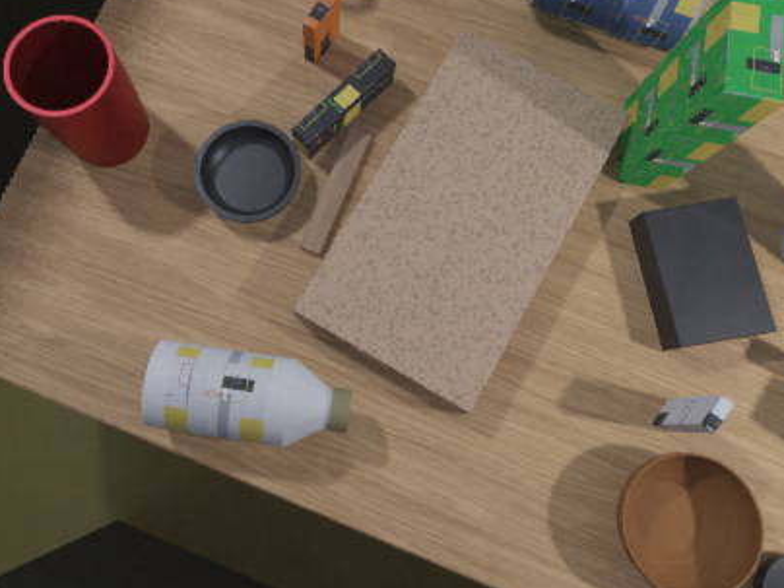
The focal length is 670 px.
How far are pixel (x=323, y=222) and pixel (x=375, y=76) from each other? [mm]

117

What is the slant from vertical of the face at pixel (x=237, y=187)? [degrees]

90

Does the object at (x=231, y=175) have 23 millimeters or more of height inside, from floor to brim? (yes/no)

No

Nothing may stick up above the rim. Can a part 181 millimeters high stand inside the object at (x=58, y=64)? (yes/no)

No

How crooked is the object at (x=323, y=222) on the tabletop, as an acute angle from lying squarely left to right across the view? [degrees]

68

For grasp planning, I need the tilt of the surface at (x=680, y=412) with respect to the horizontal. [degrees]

90

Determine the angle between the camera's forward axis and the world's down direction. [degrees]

12

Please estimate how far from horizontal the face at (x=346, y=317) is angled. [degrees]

0

